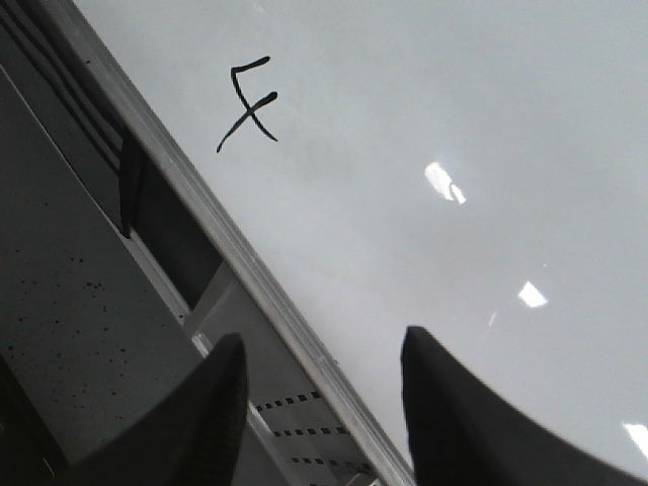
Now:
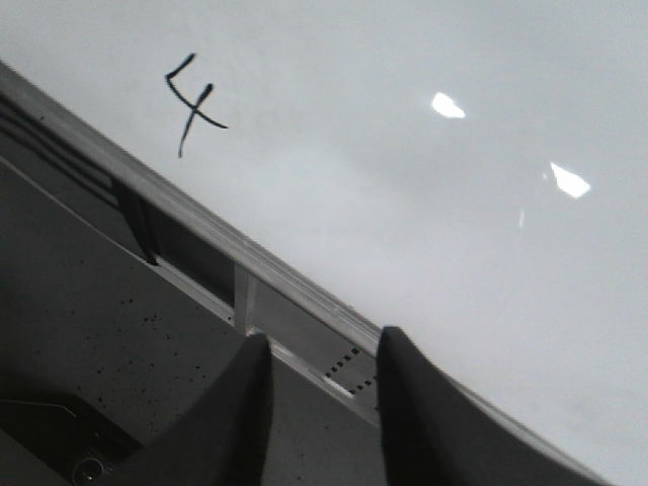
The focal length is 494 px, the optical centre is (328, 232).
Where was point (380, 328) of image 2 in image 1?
[357, 392]
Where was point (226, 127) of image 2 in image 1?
[276, 139]
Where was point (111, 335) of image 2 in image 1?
[48, 289]
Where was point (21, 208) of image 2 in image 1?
[3, 129]
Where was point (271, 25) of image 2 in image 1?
[361, 61]
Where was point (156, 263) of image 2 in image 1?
[128, 236]
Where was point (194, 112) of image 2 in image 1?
[249, 114]
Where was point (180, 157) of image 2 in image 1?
[218, 152]
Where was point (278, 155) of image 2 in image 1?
[319, 186]
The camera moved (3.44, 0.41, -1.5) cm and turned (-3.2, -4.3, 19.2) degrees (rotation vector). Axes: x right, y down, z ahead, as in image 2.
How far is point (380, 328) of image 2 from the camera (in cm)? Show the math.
In image 1: (357, 392)
Lens distortion: small
Corrected for the turn = (357, 392) rotated by (3.2, 4.3, -19.2) degrees = (439, 340)
Parallax in x = 439 − 380 = 59 px
Pixels from centre = 439 − 328 = 111 px
Depth = (focal length × move right − pixels from centre × move ahead) ÷ parallax = (494 × 3.44 − 111 × (-1.5)) ÷ 59 = (1699.36 − (-166.5)) ÷ 59 = 1865.86 ÷ 59 = 31.6 cm
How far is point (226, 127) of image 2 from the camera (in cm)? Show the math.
In image 1: (276, 139)
Lens distortion: small
Corrected for the turn = (276, 139) rotated by (3.2, 4.3, -19.2) degrees = (280, 128)
Parallax in x = 280 − 226 = 54 px
Pixels from centre = 280 − 328 = -48 px
Depth = (focal length × move right − pixels from centre × move ahead) ÷ parallax = (494 × 3.44 − (-48) × (-1.5)) ÷ 54 = (1699.36 − 72) ÷ 54 = 1627.36 ÷ 54 = 30.1 cm
